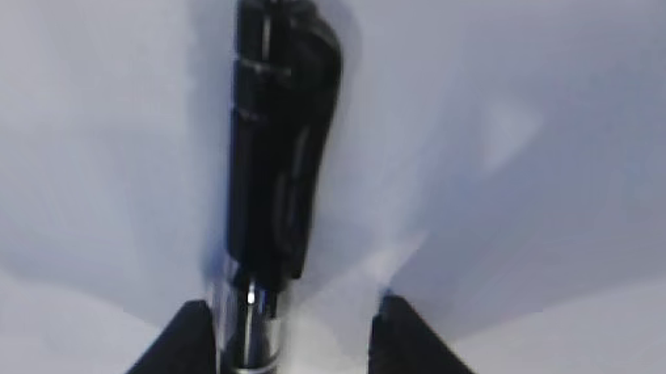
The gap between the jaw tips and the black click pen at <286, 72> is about 5.1 centimeters.
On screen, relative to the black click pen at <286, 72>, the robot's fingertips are lower.
